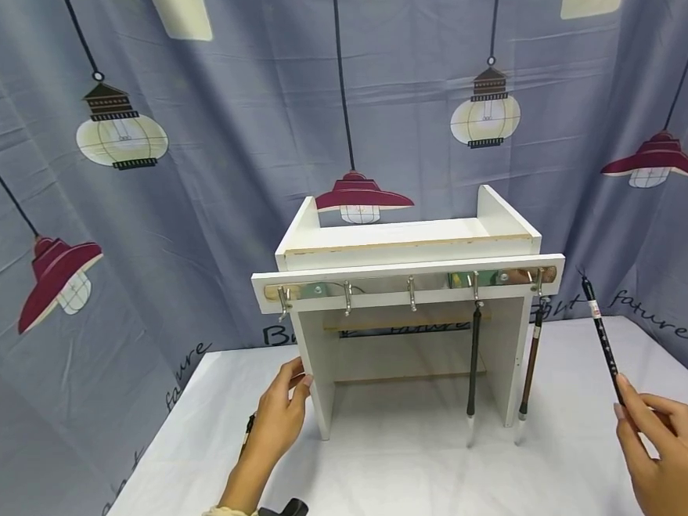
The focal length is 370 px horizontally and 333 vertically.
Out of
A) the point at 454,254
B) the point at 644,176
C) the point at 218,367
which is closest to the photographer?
the point at 454,254

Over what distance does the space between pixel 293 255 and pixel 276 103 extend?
0.319 metres

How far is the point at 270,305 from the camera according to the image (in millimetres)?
482

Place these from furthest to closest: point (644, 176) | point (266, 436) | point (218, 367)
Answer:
1. point (218, 367)
2. point (644, 176)
3. point (266, 436)

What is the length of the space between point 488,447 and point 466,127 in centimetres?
59.0

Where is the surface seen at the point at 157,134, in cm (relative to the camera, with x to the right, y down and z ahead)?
(-29.1, -21.8, 62.6)

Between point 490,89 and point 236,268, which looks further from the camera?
point 236,268

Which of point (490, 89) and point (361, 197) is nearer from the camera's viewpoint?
point (490, 89)

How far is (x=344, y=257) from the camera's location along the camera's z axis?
453 mm

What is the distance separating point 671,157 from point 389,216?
0.550 meters

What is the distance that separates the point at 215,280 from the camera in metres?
0.793

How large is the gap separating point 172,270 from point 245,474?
44.6 cm

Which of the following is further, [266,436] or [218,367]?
[218,367]

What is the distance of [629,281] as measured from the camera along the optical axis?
2.572 ft

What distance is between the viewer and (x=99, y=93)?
1.952 feet

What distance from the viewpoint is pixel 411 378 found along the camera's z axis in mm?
730

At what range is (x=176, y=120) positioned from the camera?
623 mm

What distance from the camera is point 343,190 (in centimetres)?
69.2

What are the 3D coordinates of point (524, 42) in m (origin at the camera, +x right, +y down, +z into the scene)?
(0.283, -0.379, 0.548)

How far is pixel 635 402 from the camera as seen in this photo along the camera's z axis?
334 mm

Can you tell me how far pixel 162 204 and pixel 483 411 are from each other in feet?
2.325

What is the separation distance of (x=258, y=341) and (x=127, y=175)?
479 millimetres

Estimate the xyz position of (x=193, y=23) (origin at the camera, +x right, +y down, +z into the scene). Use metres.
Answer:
(-0.210, -0.368, 0.549)
